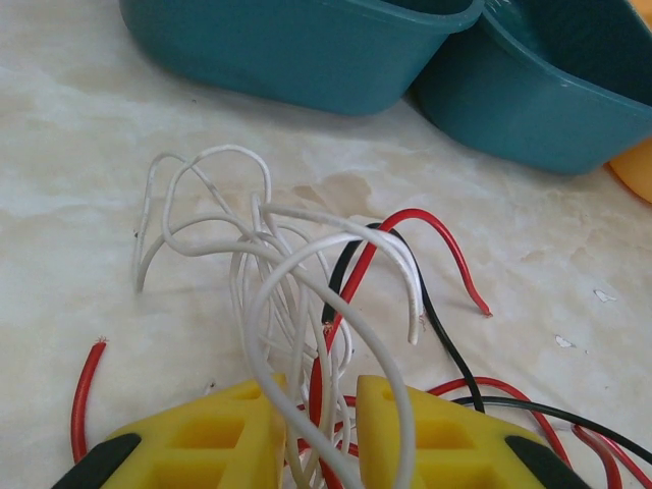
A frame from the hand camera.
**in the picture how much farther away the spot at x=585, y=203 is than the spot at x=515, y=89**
It's 2.8 inches deeper.

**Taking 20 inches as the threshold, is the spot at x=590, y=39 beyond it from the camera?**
no

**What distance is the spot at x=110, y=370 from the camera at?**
The camera is 4.7 inches from the spot at x=110, y=370.

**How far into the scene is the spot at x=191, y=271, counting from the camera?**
It's about 5.6 inches away.

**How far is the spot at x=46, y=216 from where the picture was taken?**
Maybe 5.2 inches.

